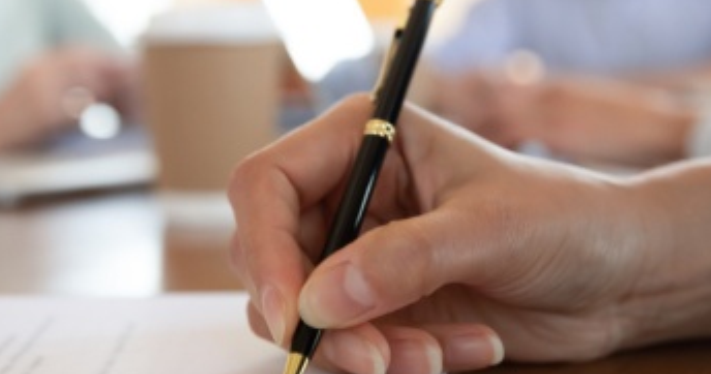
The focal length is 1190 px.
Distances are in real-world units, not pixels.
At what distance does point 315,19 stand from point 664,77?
107 centimetres

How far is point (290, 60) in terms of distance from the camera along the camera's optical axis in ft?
2.80

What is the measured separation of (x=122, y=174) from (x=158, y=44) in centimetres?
27

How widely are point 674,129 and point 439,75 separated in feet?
1.10

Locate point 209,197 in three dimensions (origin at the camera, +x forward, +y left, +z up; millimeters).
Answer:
(867, 107, -8)

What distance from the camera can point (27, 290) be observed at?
0.64m

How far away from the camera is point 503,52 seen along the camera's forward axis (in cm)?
238

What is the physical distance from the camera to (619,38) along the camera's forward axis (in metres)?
2.32

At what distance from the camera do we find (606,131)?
110cm

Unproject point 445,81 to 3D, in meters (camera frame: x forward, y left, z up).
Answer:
(1.29, -0.10, 0.11)

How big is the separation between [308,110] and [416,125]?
396 millimetres

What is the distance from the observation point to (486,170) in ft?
1.53

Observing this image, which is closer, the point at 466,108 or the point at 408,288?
the point at 408,288

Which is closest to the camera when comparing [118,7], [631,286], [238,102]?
[631,286]

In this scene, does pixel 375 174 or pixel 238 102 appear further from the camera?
pixel 238 102

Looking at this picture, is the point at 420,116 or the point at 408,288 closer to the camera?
the point at 408,288

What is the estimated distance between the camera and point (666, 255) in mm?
501

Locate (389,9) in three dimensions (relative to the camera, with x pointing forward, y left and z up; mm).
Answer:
(4324, -124, 648)

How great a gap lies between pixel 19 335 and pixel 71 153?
0.87 m

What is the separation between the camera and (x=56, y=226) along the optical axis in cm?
87

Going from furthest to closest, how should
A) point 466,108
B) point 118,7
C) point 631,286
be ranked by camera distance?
point 118,7 > point 466,108 > point 631,286

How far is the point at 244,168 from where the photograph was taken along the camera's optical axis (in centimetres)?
48

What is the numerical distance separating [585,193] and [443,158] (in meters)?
0.06
